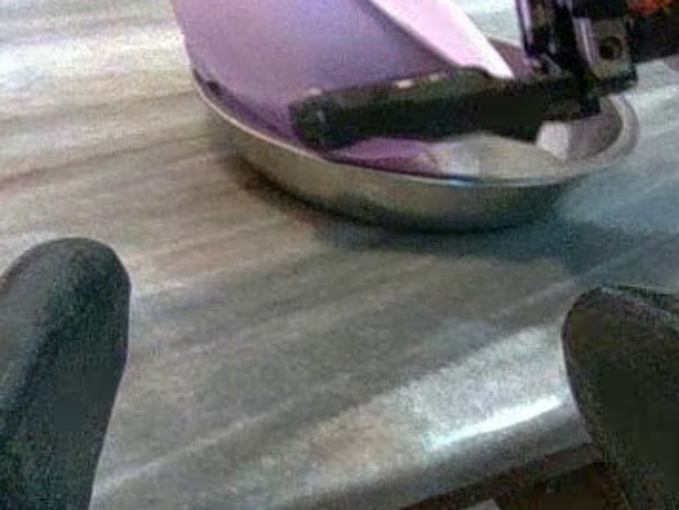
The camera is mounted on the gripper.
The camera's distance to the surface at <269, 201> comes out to 25.4cm.
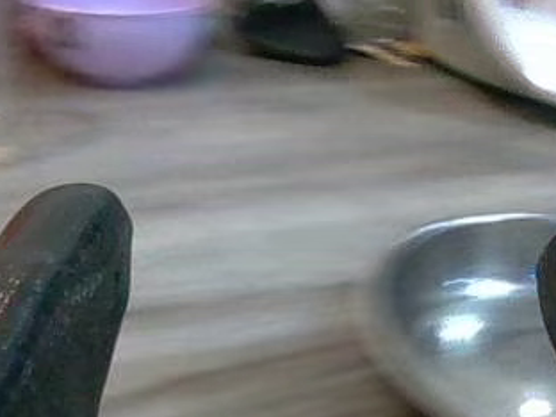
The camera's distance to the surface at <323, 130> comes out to 48.6cm.
